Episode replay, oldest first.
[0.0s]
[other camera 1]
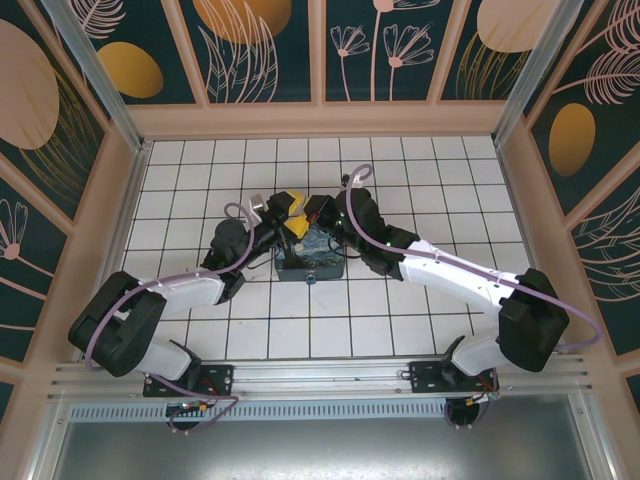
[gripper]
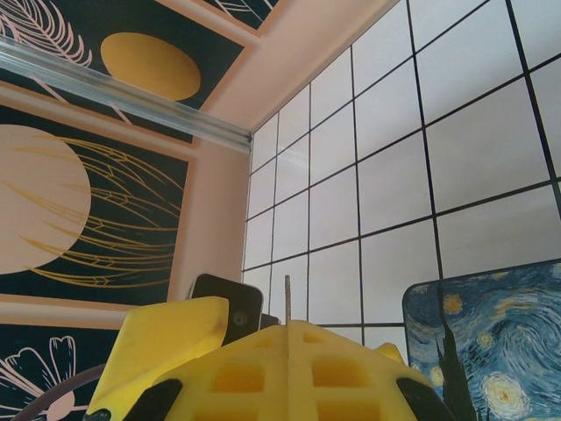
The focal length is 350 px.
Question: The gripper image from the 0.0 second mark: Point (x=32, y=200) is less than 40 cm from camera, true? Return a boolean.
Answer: False

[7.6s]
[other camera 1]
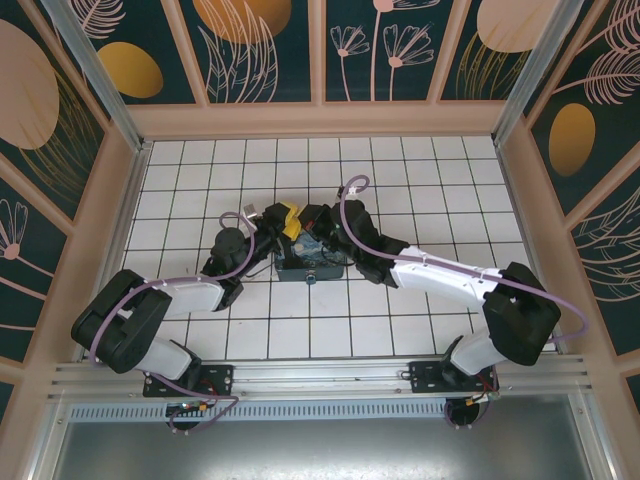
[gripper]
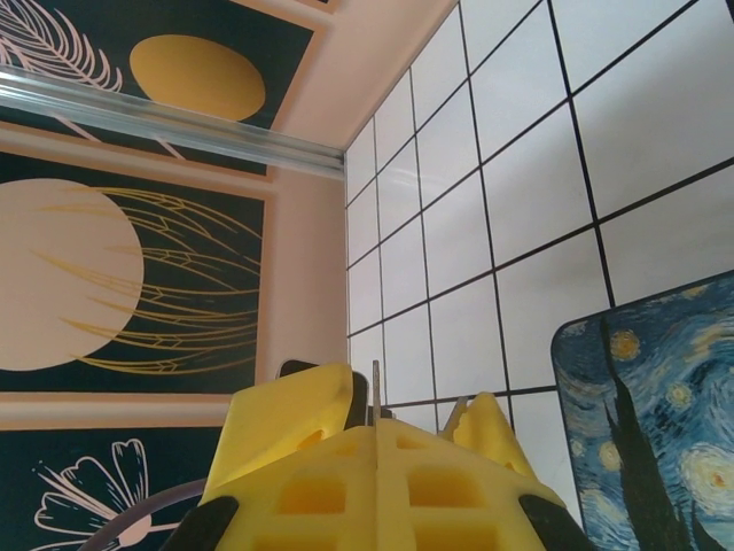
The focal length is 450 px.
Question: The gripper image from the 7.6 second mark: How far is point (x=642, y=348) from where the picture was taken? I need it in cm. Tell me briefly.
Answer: The depth of point (x=642, y=348) is 18.1 cm.

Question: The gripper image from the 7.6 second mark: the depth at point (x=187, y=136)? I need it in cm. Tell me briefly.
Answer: Point (x=187, y=136) has a depth from the camera of 69.5 cm.

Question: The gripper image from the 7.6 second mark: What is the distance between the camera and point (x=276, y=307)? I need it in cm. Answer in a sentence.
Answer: Seen from the camera, point (x=276, y=307) lies at a depth of 69.3 cm.

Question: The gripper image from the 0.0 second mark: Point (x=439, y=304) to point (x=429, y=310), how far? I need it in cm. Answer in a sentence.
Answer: Point (x=429, y=310) lies at a distance from point (x=439, y=304) of about 0.9 cm.

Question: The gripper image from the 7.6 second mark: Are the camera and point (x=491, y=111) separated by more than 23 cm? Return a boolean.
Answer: True

